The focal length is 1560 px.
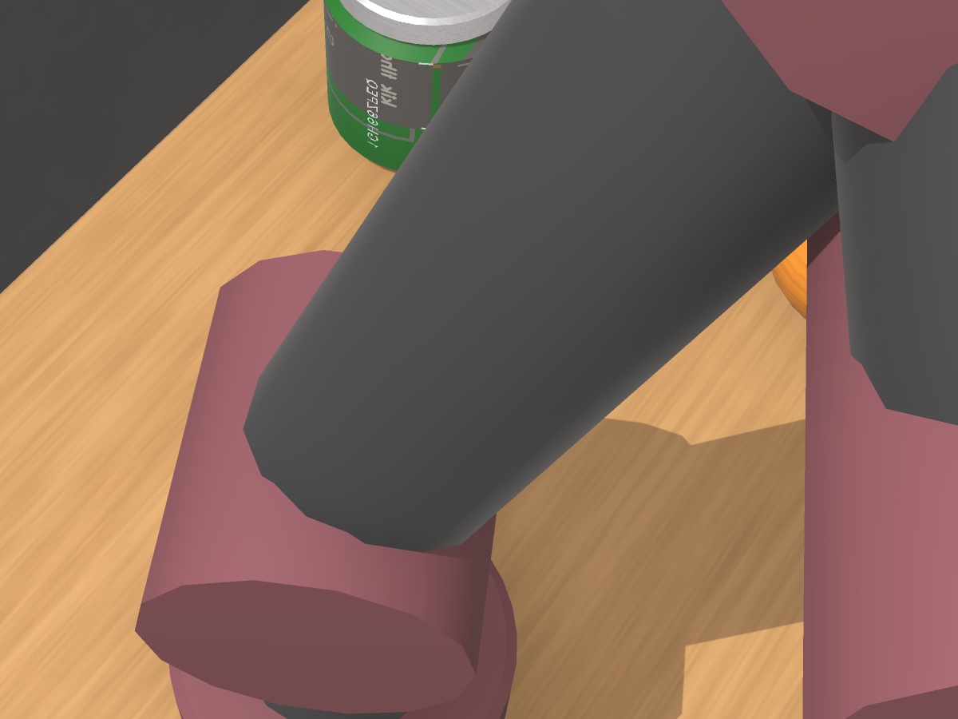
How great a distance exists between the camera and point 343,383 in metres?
0.354

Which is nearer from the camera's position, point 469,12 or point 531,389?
point 531,389

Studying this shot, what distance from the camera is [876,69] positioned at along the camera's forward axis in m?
0.211

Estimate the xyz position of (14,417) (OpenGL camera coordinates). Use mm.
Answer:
(-186, -23, -625)

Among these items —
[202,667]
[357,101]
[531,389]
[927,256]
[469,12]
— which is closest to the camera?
[927,256]

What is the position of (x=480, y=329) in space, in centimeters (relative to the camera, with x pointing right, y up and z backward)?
(0.0, 0.6, -31.1)

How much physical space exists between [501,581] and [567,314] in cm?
28.2

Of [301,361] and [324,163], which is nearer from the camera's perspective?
[301,361]

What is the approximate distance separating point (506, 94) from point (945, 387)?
0.314 feet

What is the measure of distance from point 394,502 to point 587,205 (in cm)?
12.3

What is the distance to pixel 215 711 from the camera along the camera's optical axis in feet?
1.742

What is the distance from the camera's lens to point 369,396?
0.349 meters

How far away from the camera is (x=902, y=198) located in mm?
225

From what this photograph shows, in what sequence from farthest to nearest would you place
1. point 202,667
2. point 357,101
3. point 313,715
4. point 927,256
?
1. point 357,101
2. point 313,715
3. point 202,667
4. point 927,256

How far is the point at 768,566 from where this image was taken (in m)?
0.609

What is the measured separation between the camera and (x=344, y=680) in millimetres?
438

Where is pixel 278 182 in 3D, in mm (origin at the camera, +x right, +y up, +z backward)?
(-89, 79, -694)

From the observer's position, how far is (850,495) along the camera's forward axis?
0.807 feet

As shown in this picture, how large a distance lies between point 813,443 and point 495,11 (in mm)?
394

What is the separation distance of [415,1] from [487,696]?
10.74 inches

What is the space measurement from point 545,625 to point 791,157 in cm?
36.5

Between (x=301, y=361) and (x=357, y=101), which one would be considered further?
(x=357, y=101)

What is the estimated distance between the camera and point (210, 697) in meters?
0.533
